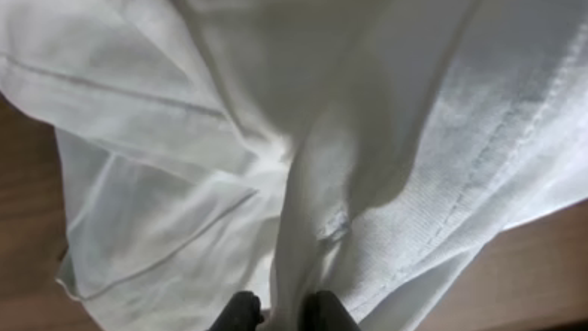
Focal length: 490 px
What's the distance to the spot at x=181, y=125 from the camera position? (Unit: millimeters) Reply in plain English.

Looking through the camera, the spot at x=181, y=125 is about 174mm away.

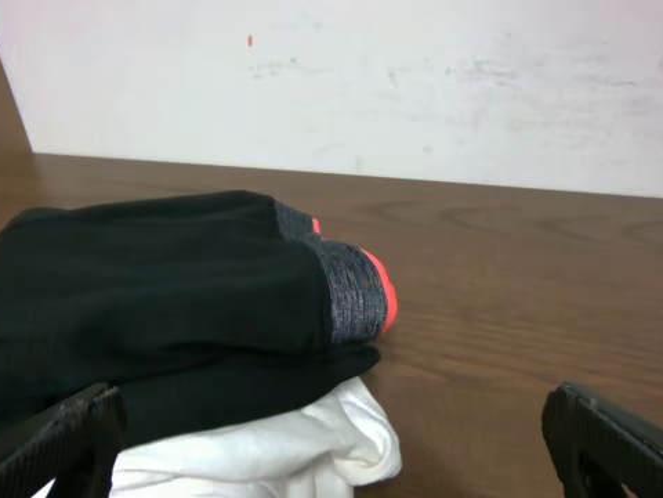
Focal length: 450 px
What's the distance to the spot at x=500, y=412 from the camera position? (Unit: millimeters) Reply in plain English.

Looking through the camera, the spot at x=500, y=412 is about 291mm away.

